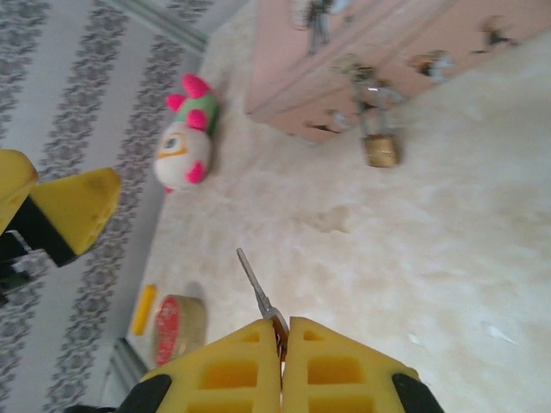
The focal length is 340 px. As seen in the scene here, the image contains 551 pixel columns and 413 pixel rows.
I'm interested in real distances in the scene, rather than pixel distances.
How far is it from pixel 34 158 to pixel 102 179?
21.90 inches

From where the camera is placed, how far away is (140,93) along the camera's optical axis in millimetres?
771

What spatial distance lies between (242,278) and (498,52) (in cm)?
33.5

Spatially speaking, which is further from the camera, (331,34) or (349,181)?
(349,181)

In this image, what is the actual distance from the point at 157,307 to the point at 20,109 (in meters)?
0.46

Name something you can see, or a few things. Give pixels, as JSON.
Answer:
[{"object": "key", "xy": [255, 282]}]

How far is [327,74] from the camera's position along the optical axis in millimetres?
266

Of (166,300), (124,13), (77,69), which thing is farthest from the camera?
(124,13)

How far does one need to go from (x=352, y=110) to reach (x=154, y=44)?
2.174ft

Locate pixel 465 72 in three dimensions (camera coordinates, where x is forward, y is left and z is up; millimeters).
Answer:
(256, -145, 105)

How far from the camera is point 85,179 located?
0.764 ft

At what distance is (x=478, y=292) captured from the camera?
210 millimetres

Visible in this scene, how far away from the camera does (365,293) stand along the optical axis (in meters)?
0.28

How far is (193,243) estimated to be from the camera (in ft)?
1.85

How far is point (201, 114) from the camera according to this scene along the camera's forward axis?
559mm

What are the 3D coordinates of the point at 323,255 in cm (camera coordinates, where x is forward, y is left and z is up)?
(32.4, -4.5, -4.3)

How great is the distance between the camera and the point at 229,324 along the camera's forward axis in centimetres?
41.8

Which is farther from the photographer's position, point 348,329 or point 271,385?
point 348,329
